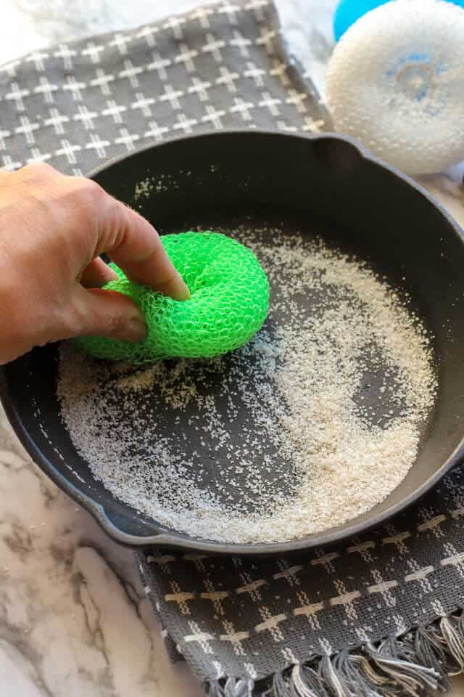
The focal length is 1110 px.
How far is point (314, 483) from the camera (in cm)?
55.3
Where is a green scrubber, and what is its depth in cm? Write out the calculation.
Position in the image: (204, 310)
Endpoints: (94, 356), (259, 266)
Size in pixels = sqrt((259 - 94)^2 + (356 - 266)^2) = 188 px
Real size: about 9.7 cm
Distance from the camera = focal length * real size / size in pixels = 1110 * 9.7 / 188 = 57.3 cm
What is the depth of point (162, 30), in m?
0.711
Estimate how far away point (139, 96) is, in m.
0.697
